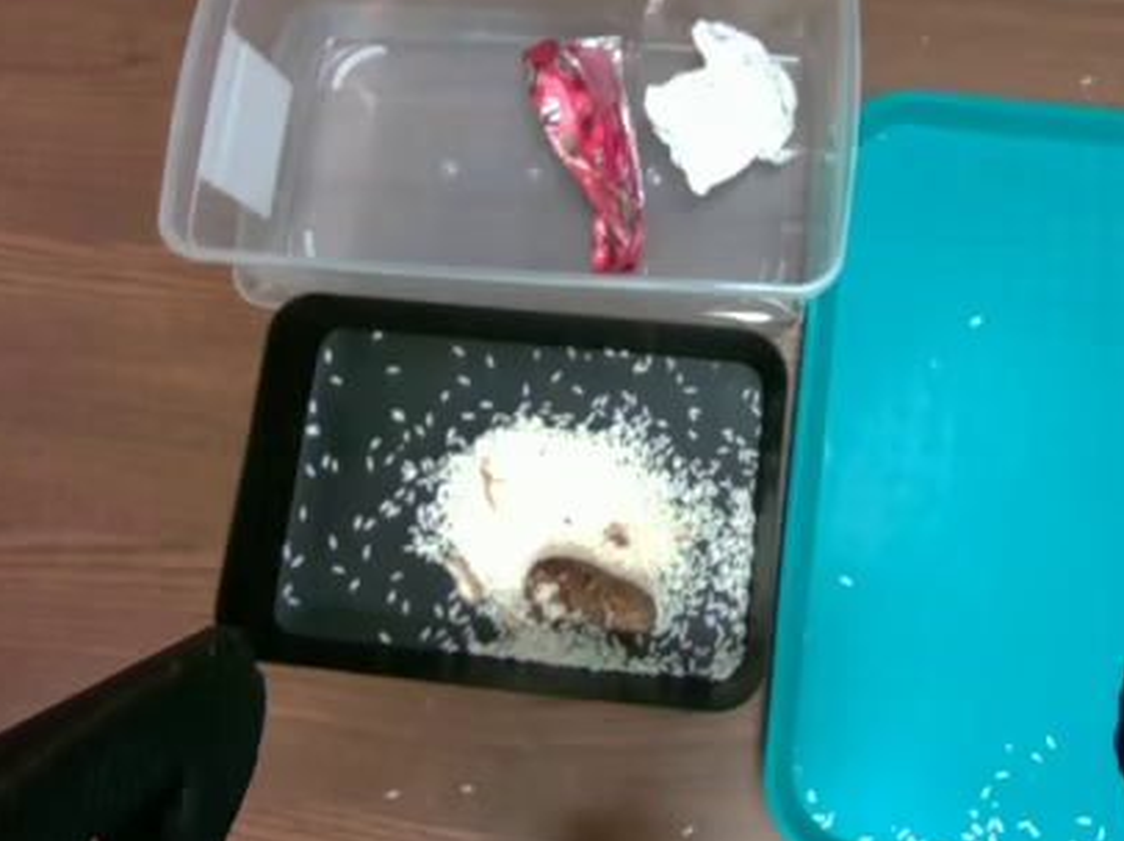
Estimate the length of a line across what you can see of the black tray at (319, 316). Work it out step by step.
True size ≈ 27.2 cm
Edges: (243, 474), (778, 525)
Size in pixels = √((778 − 243)² + (525 − 474)²) = 537 px
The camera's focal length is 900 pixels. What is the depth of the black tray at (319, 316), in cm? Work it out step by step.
Depth = focal length × true size ÷ size in pixels = 900 × 27.2 ÷ 537 = 45.6 cm
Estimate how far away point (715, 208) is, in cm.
50.6
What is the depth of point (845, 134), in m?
0.408
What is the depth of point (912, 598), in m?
0.464
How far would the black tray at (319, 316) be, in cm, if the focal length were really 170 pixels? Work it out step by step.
Depth = focal length × true size ÷ size in pixels = 170 × 27.2 ÷ 537 = 8.6 cm
